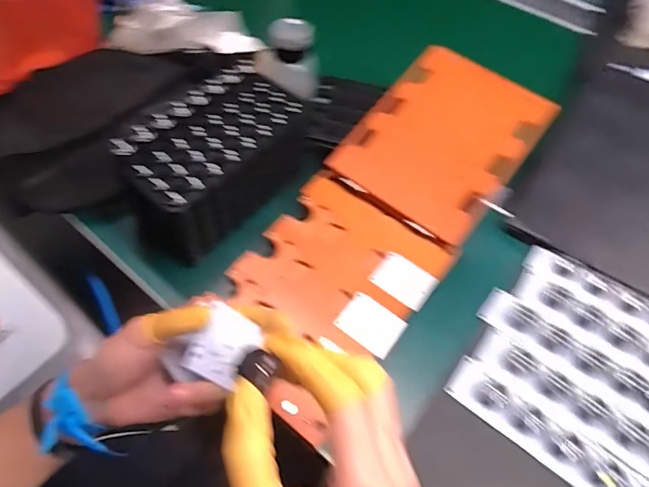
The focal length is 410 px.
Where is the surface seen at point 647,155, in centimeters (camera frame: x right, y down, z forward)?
(39.7, -10.9, 55.6)

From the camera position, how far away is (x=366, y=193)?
46.0cm

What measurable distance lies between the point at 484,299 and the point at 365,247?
0.467 ft

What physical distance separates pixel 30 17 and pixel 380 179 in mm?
489

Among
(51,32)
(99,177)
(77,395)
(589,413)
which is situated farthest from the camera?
(51,32)

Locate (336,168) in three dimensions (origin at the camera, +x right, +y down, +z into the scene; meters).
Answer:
(0.012, -0.084, 0.462)

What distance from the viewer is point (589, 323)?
1.452ft

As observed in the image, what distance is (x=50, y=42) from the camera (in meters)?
0.534

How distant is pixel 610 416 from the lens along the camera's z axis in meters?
0.385

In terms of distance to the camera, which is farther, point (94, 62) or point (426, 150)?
point (94, 62)

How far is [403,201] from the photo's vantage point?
18.02 inches

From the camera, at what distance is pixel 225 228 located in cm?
44.4

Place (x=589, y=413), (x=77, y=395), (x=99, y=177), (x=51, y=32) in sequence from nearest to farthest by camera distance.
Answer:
(x=77, y=395) < (x=589, y=413) < (x=99, y=177) < (x=51, y=32)

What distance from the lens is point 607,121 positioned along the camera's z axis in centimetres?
56.4

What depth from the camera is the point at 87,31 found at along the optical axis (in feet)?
1.877

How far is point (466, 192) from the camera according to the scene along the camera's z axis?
0.461m

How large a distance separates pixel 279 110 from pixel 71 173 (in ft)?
0.860

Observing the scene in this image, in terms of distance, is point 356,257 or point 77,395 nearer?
point 77,395

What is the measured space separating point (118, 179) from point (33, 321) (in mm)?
219

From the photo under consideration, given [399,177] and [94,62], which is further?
[94,62]

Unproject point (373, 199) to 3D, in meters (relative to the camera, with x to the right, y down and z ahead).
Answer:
(0.052, -0.049, 0.460)

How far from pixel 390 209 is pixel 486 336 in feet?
0.527

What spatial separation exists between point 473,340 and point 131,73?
541 millimetres
